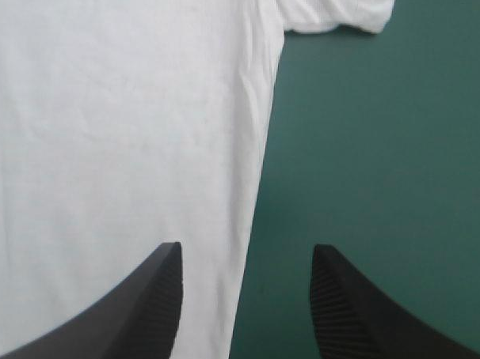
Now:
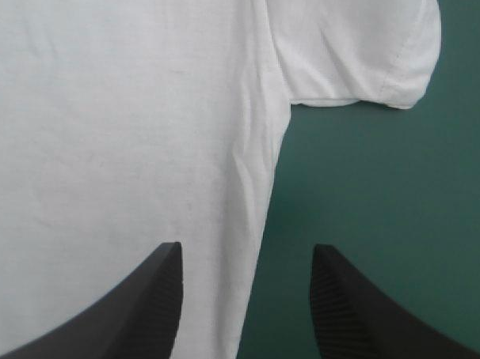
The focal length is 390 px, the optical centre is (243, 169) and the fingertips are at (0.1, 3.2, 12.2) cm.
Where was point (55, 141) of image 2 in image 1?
[97, 68]
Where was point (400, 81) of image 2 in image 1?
[369, 3]
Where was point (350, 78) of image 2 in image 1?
[329, 4]
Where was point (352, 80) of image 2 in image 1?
[331, 5]
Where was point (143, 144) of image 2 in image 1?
[166, 69]
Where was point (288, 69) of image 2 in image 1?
out of view
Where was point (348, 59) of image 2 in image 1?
out of view
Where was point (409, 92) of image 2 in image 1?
[378, 15]
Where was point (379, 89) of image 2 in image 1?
[353, 12]
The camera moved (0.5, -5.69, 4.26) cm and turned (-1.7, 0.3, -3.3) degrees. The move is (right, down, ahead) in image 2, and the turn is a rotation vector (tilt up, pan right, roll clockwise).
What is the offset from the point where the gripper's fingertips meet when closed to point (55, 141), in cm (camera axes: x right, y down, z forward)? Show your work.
In image 1: (97, 68)
Lens distortion: small
With the camera's turn undone = (97, 68) rotated by (1.7, -0.3, 3.3) degrees = (100, 47)
Parallax in y = 47 − 141 = -94 px
Pixels from centre = 47 − 169 = -122 px
Depth = (focal length × move down − pixels from centre × move ahead) ÷ parallax = (390 × (-5.69) − (-122) × 4.26) ÷ (-94) = (-2219.1 − (-519.72)) ÷ (-94) = -1699.38 ÷ (-94) = 18.1 cm
Right of the camera = (x − centre x) × depth ÷ focal length = (55 − 243) × 18.1 ÷ 390 = -8.7 cm
Down from the camera = (y − centre y) × depth ÷ focal length = (141 − 169) × 18.1 ÷ 390 = -1.3 cm
From the fingertips = (right, down, depth) − fingertips = (-8.7, -1.3, 18.1) − (0.1, 3.2, 12.2) = (-8.8, -4.5, 5.9) cm
If I closed now, would that point be between the fingertips? no
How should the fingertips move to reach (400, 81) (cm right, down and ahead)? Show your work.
In image 1: (369, 3)
Lens distortion: small
With the camera's turn undone = (369, 3) rotated by (1.7, -0.3, 3.3) degrees = (378, -3)
Parallax in y = -3 − 81 = -84 px
Pixels from centre = -3 − 169 = -172 px
Depth = (focal length × move down − pixels from centre × move ahead) ÷ parallax = (390 × (-5.69) − (-172) × 4.26) ÷ (-84) = (-2219.1 − (-732.72)) ÷ (-84) = -1486.38 ÷ (-84) = 17.7 cm
Right of the camera = (x − centre x) × depth ÷ focal length = (400 − 243) × 17.7 ÷ 390 = 7.1 cm
Down from the camera = (y − centre y) × depth ÷ focal length = (81 − 169) × 17.7 ÷ 390 = -4.0 cm
From the fingertips = (right, down, depth) − fingertips = (7.1, -4.0, 17.7) − (0.1, 3.2, 12.2) = (7.0, -7.2, 5.5) cm
If I closed now, would that point be between the fingertips? no
